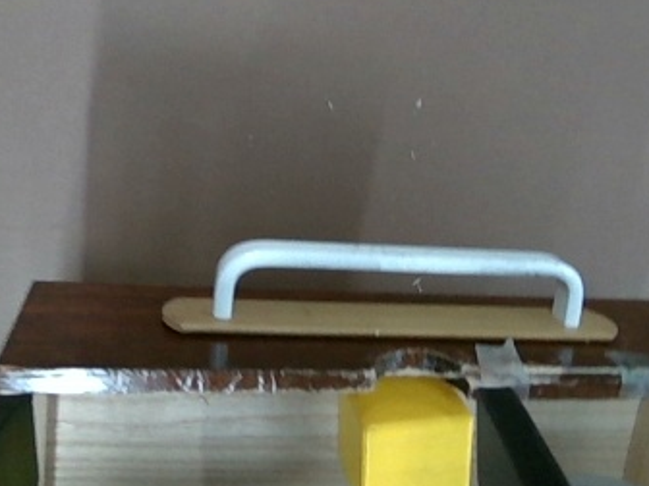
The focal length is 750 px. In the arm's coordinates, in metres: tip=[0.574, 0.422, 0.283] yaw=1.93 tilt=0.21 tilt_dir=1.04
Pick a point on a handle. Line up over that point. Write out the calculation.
Handle: pixel (261, 253)
Going straight down, the gripper lands at: (218, 103)
Offset right in the picture: about 0.012 m
Offset up in the picture: about -0.029 m
Picture right, in the arm's axes = (cos(yaw), sin(yaw)) = (cos(1.93), sin(1.93)) = (-0.352, 0.936)
Picture up, in the arm's axes = (-sin(yaw), cos(yaw)) = (-0.936, -0.352)
Move = offset right * picture right + offset up * picture up = 0.012 * (-0.352, 0.936) + (-0.029) * (-0.936, -0.352) = (0.023, 0.021) m
New position = tip + move = (0.574, 0.422) + (0.023, 0.021) = (0.597, 0.443) m
Length of the move = sqrt(0.023^2 + 0.021^2) = 0.031 m
Lined up before the move (within 0.02 m)? 0.031 >= 0.02, so no
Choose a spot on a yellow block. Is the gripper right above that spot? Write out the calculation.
Yellow block: pixel (404, 432)
Going straight down, the gripper lands at: (218, 103)
Offset right in the picture: about 0.066 m
Offset up in the picture: about -0.102 m
Picture right, in the arm's axes = (cos(yaw), sin(yaw)) = (cos(1.93), sin(1.93)) = (-0.352, 0.936)
Picture up, in the arm's axes = (-sin(yaw), cos(yaw)) = (-0.936, -0.352)
Move = offset right * picture right + offset up * picture up = 0.066 * (-0.352, 0.936) + (-0.102) * (-0.936, -0.352) = (0.072, 0.098) m
New position = tip + move = (0.574, 0.422) + (0.072, 0.098) = (0.646, 0.520) m
Length of the move = sqrt(0.072^2 + 0.098^2) = 0.122 m
Lined up (within 0.02 m)? 0.122 >= 0.02, so no
